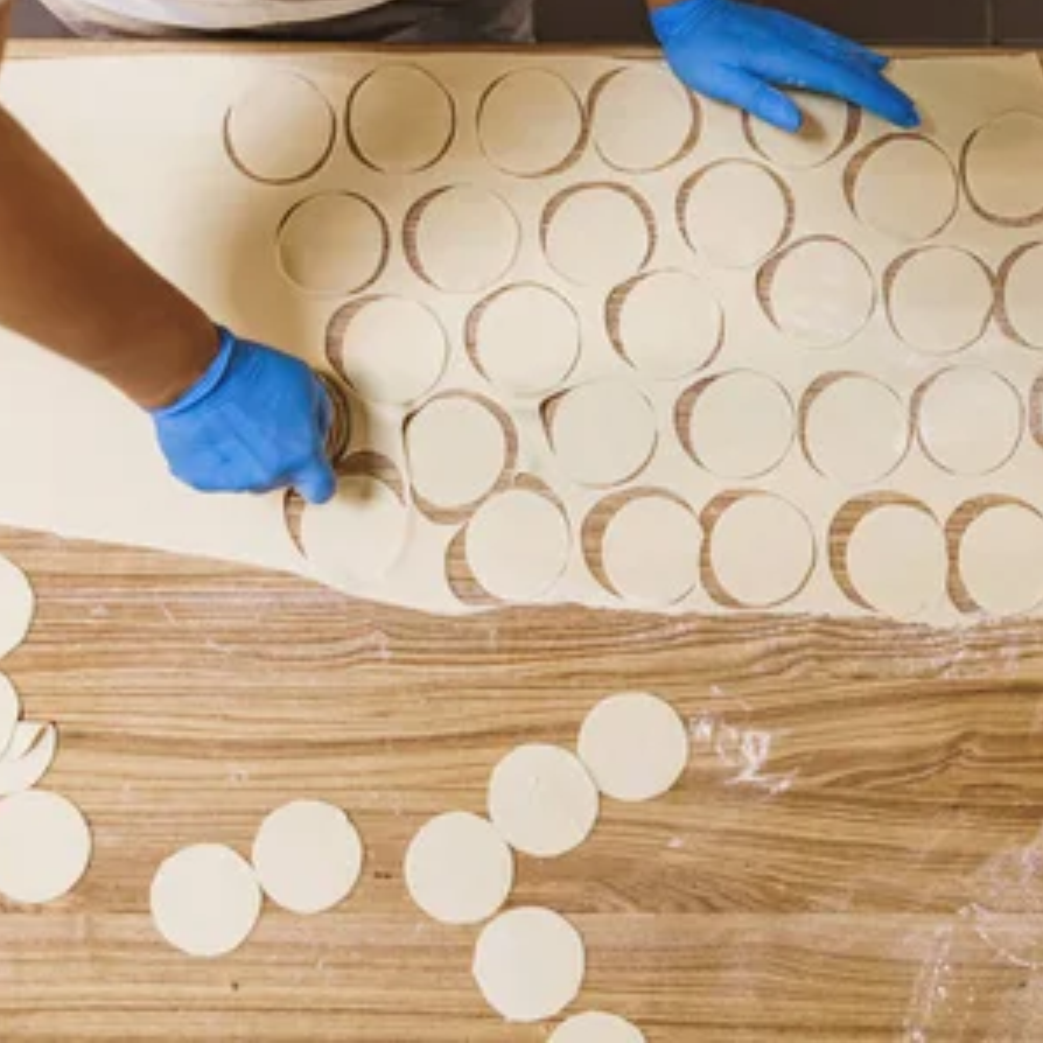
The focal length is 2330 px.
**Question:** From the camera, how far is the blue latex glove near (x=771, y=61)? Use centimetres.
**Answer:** 153.6

